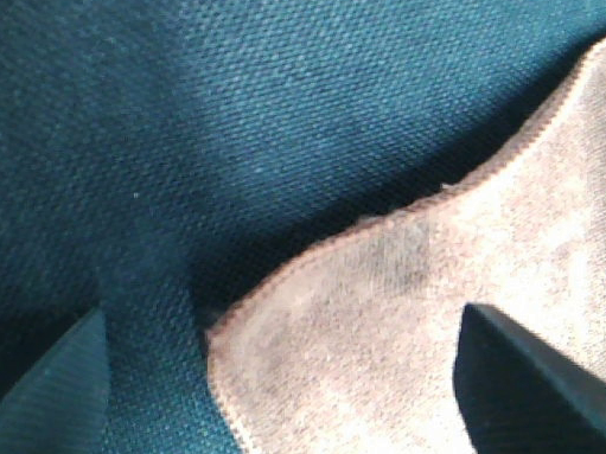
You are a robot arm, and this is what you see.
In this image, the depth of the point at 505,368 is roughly 10.2 centimeters.
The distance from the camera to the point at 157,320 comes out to 12.2 centimeters.
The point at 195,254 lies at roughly 12.3 centimeters from the camera.
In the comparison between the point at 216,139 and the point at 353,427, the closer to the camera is the point at 216,139.
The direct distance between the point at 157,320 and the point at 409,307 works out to 6.0 centimeters.
